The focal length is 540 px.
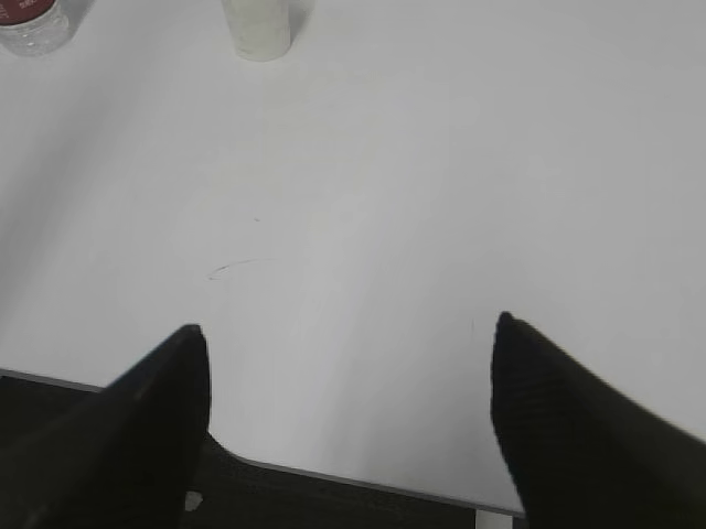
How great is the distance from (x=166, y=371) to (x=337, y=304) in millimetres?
276

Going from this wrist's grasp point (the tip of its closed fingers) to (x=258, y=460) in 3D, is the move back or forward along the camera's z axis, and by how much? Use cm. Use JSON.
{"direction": "forward", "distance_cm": 19.3}

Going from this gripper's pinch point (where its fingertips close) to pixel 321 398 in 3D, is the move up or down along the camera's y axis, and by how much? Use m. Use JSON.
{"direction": "down", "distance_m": 0.069}

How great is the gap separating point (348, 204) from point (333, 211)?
1.3 cm

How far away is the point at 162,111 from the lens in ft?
1.530

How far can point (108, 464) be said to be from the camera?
0.072m

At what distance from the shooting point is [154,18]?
534mm

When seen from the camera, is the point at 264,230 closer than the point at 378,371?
No

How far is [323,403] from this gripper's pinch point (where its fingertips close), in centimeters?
22.4

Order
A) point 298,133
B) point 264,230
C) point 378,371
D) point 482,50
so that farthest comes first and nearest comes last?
point 482,50
point 298,133
point 264,230
point 378,371

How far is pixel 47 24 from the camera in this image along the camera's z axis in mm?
470

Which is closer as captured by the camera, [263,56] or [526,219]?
[526,219]

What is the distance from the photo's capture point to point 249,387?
0.337 metres

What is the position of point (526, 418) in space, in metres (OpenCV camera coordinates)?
(0.032, 0.032, 0.102)

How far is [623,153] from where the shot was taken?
1.470 ft

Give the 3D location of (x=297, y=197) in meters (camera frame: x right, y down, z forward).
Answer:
(-0.045, -0.036, 0.419)

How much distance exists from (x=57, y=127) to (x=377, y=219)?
279 mm

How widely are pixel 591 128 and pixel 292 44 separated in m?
0.282

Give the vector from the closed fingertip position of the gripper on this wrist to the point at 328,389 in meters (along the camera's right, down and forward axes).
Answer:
(-0.016, 0.065, 0.216)

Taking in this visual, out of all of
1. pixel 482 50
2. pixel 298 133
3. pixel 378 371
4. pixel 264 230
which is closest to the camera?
pixel 378 371

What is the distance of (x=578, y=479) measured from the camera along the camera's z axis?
0.271 ft

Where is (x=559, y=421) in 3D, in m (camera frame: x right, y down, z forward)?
(0.033, 0.029, 0.089)

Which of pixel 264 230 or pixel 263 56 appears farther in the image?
pixel 263 56

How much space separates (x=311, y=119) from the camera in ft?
1.525

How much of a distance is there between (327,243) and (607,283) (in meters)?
0.200

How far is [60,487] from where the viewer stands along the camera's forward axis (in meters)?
0.064

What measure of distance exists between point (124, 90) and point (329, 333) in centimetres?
29.5
